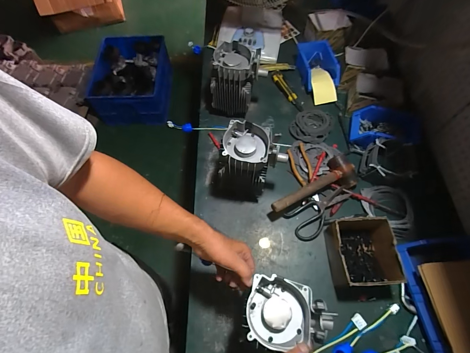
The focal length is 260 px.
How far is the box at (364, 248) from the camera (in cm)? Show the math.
Edges: (327, 253), (397, 253)
Physical span ≈ 17.4 cm
Span in pixels = 397 - 327 = 70 px
Depth = focal length × physical span / span in pixels = 260 × 17.4 / 70 = 64.6 cm
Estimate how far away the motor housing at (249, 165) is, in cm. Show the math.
Edges: (257, 124), (241, 199)
Physical span ≈ 20.6 cm
Span in pixels = √((257 - 241)² + (199 - 124)²) = 77 px
Depth = focal length × physical span / span in pixels = 260 × 20.6 / 77 = 69.6 cm
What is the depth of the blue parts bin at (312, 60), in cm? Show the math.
Edges: (310, 41), (310, 92)
Physical span ≈ 18.6 cm
Span in pixels = 92 - 41 = 51 px
Depth = focal length × physical span / span in pixels = 260 × 18.6 / 51 = 94.8 cm
